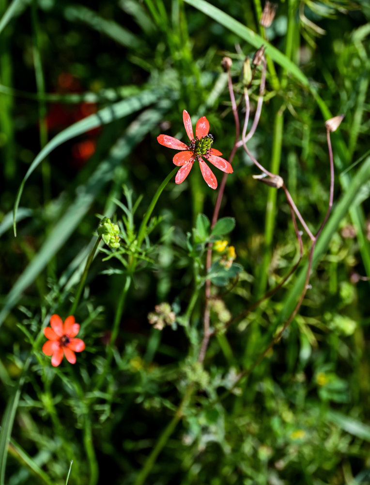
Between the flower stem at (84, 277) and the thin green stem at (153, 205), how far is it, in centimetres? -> about 3.3 centimetres
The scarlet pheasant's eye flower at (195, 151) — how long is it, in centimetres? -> about 2.2 centimetres
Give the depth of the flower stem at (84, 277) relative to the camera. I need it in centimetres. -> about 21.3 centimetres
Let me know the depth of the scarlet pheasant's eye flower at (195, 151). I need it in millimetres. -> about 195 millimetres
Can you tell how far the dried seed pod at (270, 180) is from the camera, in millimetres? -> about 213 millimetres
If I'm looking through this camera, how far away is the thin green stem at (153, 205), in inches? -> about 7.8 inches
